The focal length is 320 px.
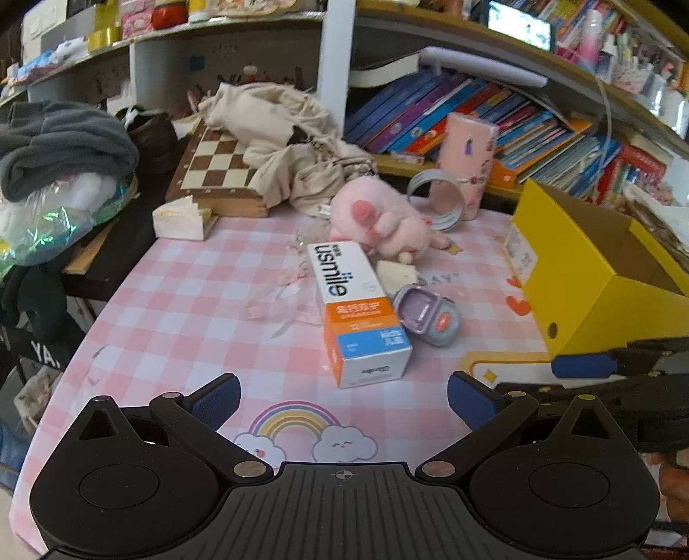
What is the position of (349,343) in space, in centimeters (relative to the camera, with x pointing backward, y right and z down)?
(-22.8, 0.2, 3.3)

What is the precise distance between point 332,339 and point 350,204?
0.431 ft

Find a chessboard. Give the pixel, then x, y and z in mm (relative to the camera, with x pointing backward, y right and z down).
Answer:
[215, 166], at (-400, -183, -184)

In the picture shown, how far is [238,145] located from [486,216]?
1.392 ft

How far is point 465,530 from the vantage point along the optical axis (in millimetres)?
42

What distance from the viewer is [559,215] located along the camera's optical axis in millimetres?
289

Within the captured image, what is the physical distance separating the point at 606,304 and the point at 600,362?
0.325 feet

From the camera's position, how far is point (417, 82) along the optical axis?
0.48 m

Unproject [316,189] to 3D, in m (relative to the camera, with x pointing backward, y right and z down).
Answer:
(-0.427, -0.041, -0.149)

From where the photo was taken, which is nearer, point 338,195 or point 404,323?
point 404,323

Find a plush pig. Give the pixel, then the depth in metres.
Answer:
(379, 220), 0.297 metres

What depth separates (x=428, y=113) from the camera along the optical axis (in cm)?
51.3

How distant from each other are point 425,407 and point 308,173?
1.101 ft

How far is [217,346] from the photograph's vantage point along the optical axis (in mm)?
261

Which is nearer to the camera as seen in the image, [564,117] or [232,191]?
[232,191]

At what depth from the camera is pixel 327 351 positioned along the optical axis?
0.873 feet

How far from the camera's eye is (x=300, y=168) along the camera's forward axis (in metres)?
0.41

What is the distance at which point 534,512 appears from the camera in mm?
41

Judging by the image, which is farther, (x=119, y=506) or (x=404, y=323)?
(x=404, y=323)

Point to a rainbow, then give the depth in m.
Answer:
[291,420], 0.220 m
